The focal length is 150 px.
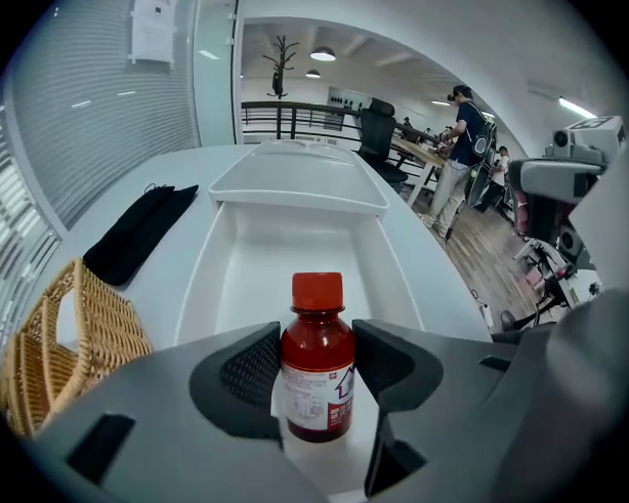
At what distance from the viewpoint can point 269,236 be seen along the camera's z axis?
0.188 m

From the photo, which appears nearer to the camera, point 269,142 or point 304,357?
point 304,357

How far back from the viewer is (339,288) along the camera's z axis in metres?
0.083

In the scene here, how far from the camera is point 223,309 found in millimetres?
127

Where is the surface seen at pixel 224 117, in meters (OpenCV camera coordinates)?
(-0.925, -1.385, 1.155)

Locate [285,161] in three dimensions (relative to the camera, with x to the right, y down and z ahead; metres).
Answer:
(-0.044, -0.136, 0.211)

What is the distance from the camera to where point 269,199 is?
0.478ft

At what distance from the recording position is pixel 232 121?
134.9cm

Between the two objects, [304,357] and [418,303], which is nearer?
[304,357]

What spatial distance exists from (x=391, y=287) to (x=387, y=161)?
214.5 centimetres

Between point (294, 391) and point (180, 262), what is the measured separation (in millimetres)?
198

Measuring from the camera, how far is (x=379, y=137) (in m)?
1.433

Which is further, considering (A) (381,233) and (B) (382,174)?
(B) (382,174)

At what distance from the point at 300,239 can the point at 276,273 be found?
5.6cm

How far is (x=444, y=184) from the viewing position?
56.70 inches

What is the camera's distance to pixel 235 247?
17.1 cm

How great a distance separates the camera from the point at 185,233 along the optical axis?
19.7 centimetres

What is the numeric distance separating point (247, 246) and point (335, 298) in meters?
0.140

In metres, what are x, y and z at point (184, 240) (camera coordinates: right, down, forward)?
(-0.190, -0.016, 0.189)

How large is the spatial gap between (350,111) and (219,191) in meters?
2.382

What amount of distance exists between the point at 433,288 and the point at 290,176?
0.813 ft

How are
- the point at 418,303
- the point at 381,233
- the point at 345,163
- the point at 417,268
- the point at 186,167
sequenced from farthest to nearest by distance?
the point at 186,167 → the point at 345,163 → the point at 417,268 → the point at 418,303 → the point at 381,233

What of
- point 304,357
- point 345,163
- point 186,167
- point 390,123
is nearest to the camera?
point 304,357
